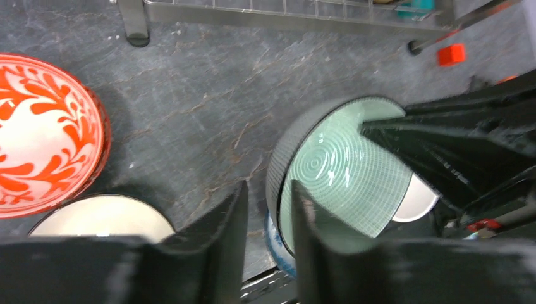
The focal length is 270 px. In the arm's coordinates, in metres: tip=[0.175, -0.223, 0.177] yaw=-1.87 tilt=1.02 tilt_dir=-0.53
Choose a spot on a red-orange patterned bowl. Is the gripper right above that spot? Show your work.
Red-orange patterned bowl: pixel (54, 121)
Spot straight below the gripper: (268, 187)
Error right in the image ≈ -0.146 m
Error up in the image ≈ 0.055 m
Image right, in the arm's axes = (cos(yaw), sin(yaw)) = (cos(-1.87), sin(-1.87)) = (-0.295, -0.956)
Image up, in the arm's axes = (-sin(yaw), cos(yaw)) = (0.956, -0.295)
Move = error right * image right + error up * image up = -0.146 * (-0.295, -0.956) + 0.055 * (0.956, -0.295) = (0.096, 0.123) m
Goal = tip + move = (0.175, -0.223) + (0.096, 0.123) = (0.271, -0.100) m
Distance to move = sqrt(0.096^2 + 0.123^2) = 0.156 m
Lined up (within 0.02 m)? 0.156 >= 0.02, so no
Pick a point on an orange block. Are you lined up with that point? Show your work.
Orange block: pixel (451, 54)
Spot straight below the gripper: (268, 187)
Error right in the image ≈ 0.343 m
Error up in the image ≈ 0.192 m
Image right, in the arm's axes = (cos(yaw), sin(yaw)) = (cos(-1.87), sin(-1.87)) = (-0.295, -0.956)
Image up, in the arm's axes = (-sin(yaw), cos(yaw)) = (0.956, -0.295)
Move = error right * image right + error up * image up = 0.343 * (-0.295, -0.956) + 0.192 * (0.956, -0.295) = (0.082, -0.385) m
Goal = tip + move = (0.175, -0.223) + (0.082, -0.385) = (0.257, -0.608) m
Distance to move = sqrt(0.082^2 + (-0.385)^2) = 0.394 m
Lined up (within 0.02 m)? 0.394 >= 0.02, so no
